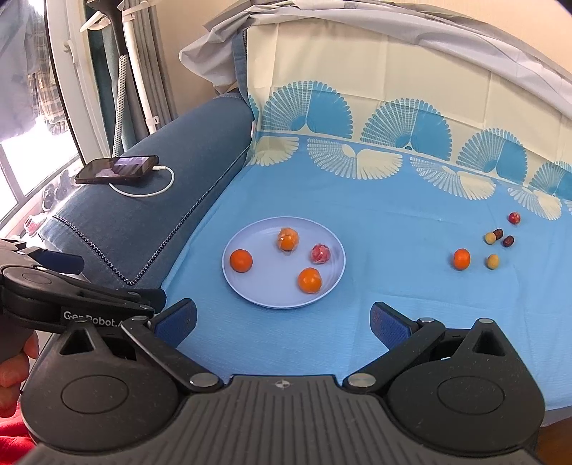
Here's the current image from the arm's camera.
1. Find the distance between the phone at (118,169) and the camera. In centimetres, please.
Approximately 39.7 centimetres.
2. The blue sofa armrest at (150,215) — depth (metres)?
Approximately 0.406 metres.
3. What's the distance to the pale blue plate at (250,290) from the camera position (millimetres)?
Approximately 415 millimetres.
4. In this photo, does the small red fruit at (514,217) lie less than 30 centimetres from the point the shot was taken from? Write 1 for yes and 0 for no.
0
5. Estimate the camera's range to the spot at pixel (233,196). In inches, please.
Approximately 23.7 inches.
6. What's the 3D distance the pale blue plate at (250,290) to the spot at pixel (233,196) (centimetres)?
Approximately 26.7 centimetres.
